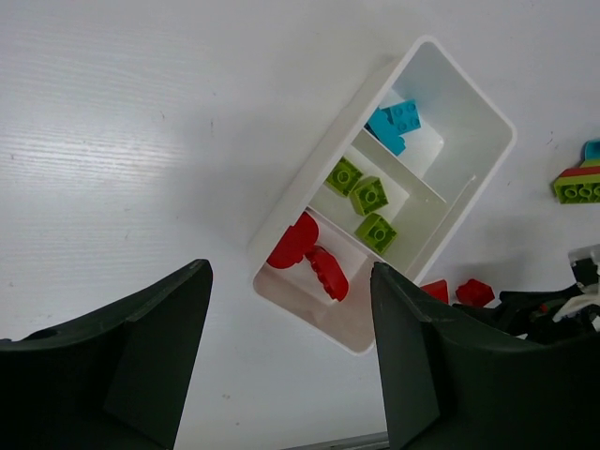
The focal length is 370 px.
Prompt: If I want a cropped picture showing the red lego at pixel (473, 292) without the lime green brick at pixel (367, 197), should I cut from the right or left side?
Response: left

Prompt: If I nudge the red lego at pixel (473, 292) away from the lime green brick at pixel (367, 197), which way does it travel in the photo, right or left?
Response: right

